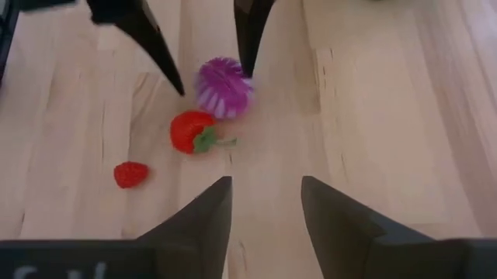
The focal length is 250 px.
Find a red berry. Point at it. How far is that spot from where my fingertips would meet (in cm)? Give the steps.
Where the fingertips would meet: pixel (270, 184), depth ≈ 10.9 cm
Red berry: pixel (132, 170), depth ≈ 21.5 cm
Ahead = object depth − fingertip depth = 21.5 − 10.9 = 10.6 cm
Right of the fingertips ≈ -10.8 cm
Down from the fingertips ≈ 0.7 cm
Distance = √(ahead² + right² + down²) = √(10.6² + (-10.8)² + 0.7²) = 15.1 cm
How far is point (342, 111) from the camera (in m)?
0.24
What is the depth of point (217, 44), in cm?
26.8
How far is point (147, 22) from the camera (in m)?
0.15
